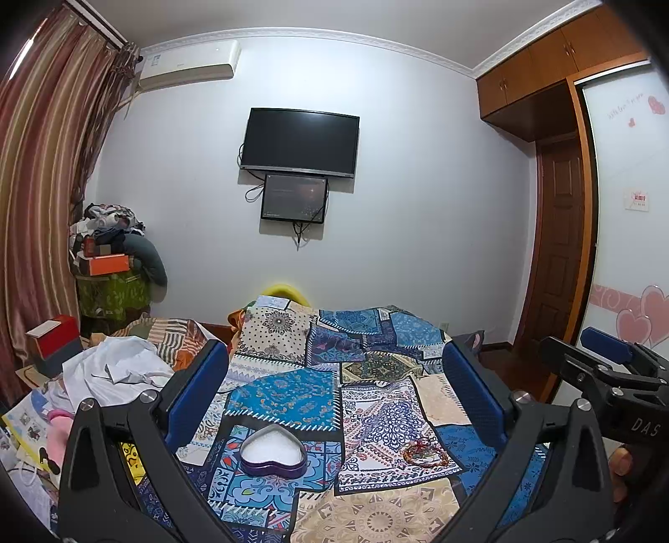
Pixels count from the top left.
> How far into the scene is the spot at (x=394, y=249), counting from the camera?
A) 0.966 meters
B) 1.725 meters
B)
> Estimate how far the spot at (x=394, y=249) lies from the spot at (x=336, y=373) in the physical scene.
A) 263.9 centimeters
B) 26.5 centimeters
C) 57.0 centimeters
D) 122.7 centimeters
D)
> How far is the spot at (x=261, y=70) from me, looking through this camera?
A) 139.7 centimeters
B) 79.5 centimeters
A)
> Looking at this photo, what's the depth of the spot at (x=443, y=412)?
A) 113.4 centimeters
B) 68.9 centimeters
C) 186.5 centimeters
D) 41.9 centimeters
D)
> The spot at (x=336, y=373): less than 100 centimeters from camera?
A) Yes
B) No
A)
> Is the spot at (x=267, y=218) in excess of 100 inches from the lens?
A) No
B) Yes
A)
